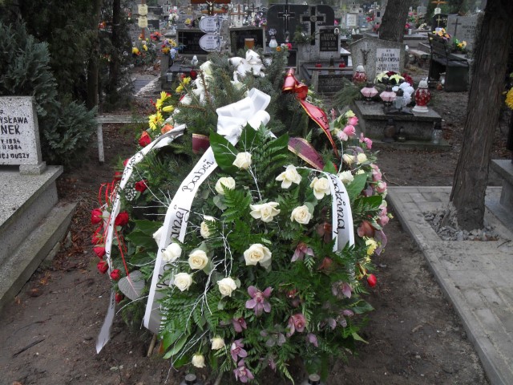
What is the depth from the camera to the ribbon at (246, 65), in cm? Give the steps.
Edges: (229, 62), (262, 62)
Real size across the line of sight ~ 18.4 cm
Apparent size = 262 - 229 = 33 px
Focal length ~ 520 px
Depth = focal length * real size / apparent size = 520 * 18.4 / 33 = 289.9 cm
